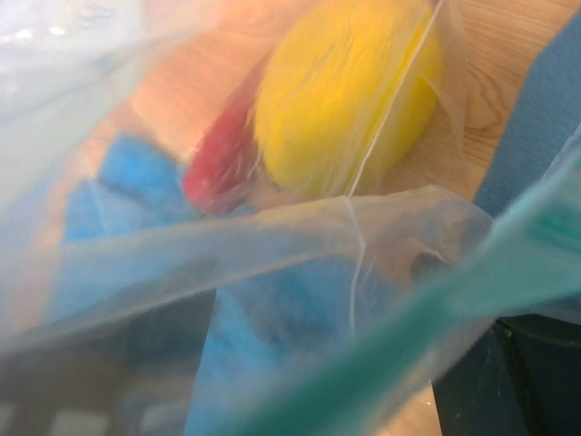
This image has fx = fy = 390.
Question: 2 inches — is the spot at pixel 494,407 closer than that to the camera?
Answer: No

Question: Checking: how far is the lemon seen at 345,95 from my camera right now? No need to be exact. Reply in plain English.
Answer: The distance from the camera to the lemon seen at 345,95 comes out to 6 inches.

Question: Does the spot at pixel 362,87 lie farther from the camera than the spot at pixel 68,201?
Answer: No

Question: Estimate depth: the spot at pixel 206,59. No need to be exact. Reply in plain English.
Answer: The depth of the spot at pixel 206,59 is 10 inches.

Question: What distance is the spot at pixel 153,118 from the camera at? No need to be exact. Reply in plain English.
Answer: The estimated depth of the spot at pixel 153,118 from the camera is 11 inches.

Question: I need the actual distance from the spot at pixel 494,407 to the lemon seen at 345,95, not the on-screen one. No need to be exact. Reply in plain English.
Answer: distance from the spot at pixel 494,407 to the lemon seen at 345,95 is roughly 4 inches

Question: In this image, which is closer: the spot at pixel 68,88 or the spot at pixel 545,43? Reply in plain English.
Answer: Of the spot at pixel 68,88 and the spot at pixel 545,43, the one in front from the camera's view is the spot at pixel 545,43.

